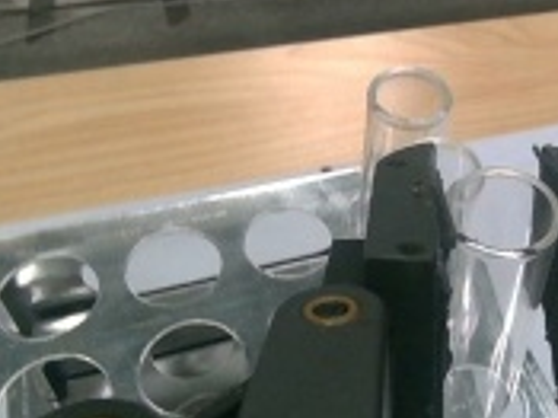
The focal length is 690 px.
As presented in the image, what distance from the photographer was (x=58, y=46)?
4.704 feet

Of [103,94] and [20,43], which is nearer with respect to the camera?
[103,94]

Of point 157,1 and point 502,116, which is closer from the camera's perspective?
point 502,116

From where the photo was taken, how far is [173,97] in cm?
32.6

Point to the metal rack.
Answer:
[138, 323]

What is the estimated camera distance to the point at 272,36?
1.445m

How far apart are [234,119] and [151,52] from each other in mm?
1155

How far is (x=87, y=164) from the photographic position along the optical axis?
30.0 centimetres

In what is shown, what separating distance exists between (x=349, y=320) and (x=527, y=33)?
32.8cm

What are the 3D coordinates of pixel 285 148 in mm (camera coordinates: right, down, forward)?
(4, -26, 303)

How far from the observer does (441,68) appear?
0.336 m

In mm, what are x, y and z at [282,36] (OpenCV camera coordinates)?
(11, -355, 1444)

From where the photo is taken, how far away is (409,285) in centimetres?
7.8

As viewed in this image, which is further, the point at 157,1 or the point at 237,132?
the point at 157,1

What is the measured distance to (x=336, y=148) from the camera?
30.1 centimetres

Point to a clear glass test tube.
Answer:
(499, 276)

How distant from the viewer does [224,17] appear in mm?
1490

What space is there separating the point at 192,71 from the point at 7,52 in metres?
1.201
